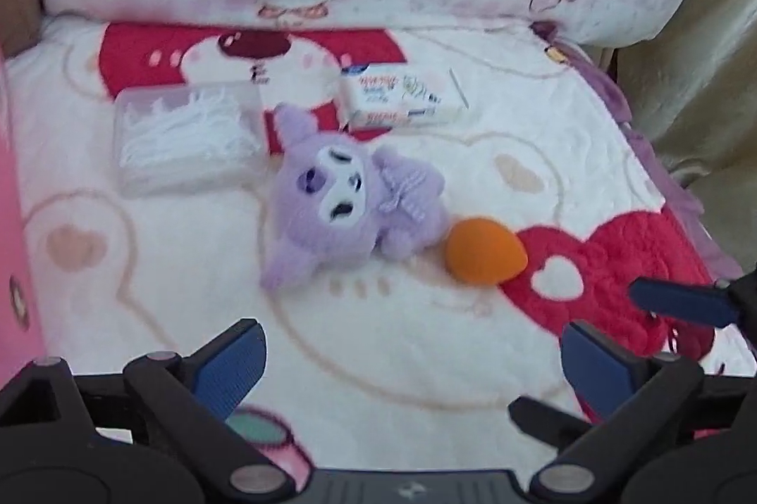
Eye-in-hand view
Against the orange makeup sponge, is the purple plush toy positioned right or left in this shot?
left
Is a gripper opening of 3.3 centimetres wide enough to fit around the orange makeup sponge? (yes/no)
no
